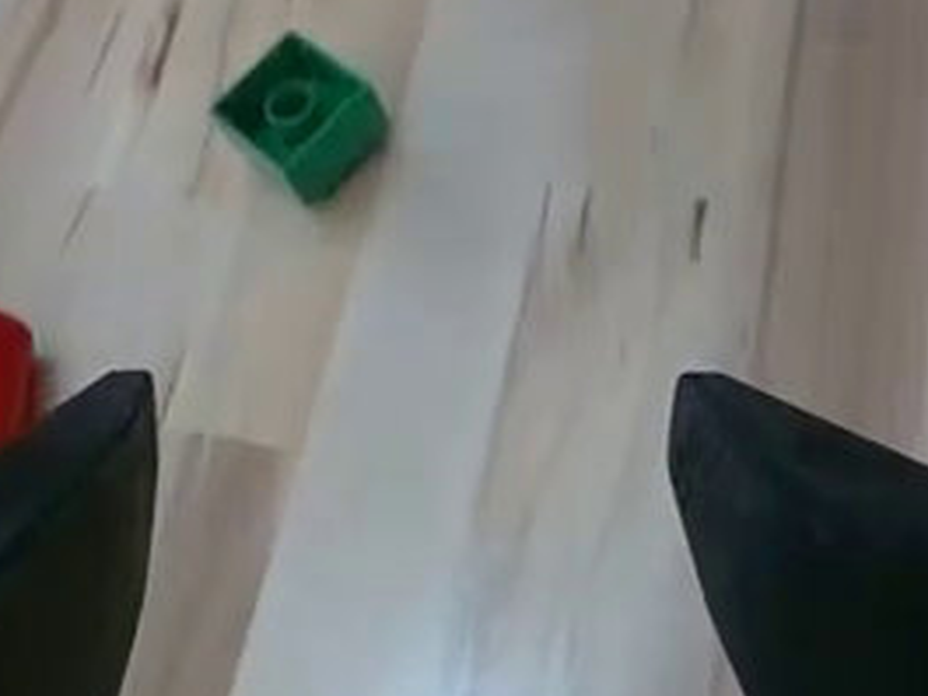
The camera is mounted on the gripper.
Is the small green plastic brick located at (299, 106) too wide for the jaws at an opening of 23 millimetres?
yep
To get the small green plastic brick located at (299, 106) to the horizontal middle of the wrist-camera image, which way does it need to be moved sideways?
right
